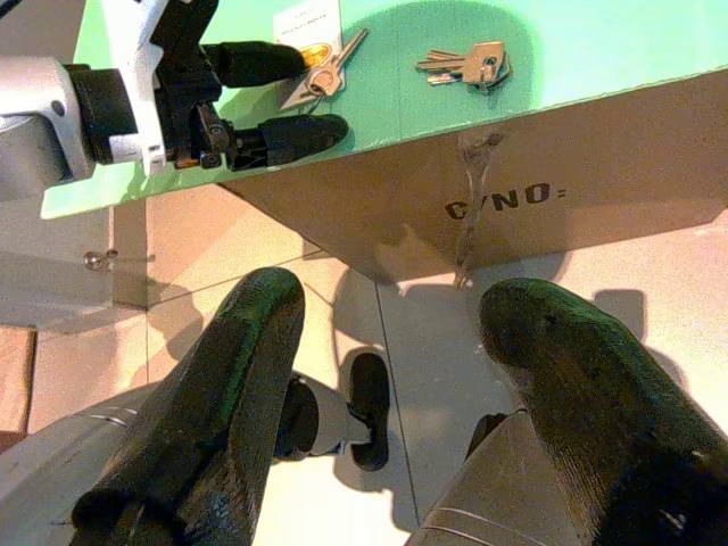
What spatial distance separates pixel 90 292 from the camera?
0.881m

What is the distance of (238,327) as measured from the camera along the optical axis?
0.074 meters

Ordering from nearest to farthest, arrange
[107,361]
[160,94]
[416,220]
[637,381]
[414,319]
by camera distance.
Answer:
1. [637,381]
2. [160,94]
3. [416,220]
4. [414,319]
5. [107,361]

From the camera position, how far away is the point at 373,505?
2.248ft

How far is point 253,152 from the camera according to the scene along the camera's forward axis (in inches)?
10.34

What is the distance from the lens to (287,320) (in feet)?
0.295

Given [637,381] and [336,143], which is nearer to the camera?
[637,381]

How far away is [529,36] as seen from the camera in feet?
0.821

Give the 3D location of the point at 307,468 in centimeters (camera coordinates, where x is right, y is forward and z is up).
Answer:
(-9.0, 73.5, -32.4)

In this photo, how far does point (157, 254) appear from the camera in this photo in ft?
3.218

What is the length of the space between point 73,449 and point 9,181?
0.495 feet

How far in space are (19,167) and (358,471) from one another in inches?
24.86

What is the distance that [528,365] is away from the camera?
3.45 inches

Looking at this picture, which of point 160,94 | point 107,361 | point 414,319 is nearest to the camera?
point 160,94

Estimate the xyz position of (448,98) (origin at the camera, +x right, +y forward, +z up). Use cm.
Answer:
(4.9, 26.2, 9.7)

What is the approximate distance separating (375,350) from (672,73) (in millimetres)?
575

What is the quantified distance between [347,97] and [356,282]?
0.499 metres

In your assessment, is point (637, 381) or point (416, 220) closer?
point (637, 381)

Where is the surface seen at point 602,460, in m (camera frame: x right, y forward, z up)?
(0.035, 0.066, -0.028)

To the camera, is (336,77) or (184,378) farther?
(336,77)

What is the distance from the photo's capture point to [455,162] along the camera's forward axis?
342mm

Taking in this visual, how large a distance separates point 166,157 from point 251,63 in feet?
0.289

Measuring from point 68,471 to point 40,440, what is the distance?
37 millimetres
